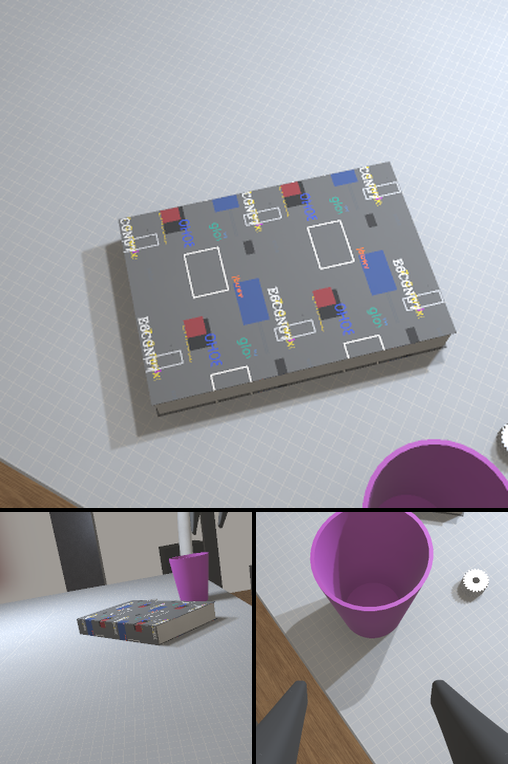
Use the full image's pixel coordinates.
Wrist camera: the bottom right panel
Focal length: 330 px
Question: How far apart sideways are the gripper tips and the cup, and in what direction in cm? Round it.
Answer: It's 1 centimetre right.

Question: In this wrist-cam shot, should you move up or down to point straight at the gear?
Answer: Should be up.

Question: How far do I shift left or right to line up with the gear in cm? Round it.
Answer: From here, 11 centimetres right.

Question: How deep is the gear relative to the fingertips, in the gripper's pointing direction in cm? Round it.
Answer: Around 18 centimetres forward.

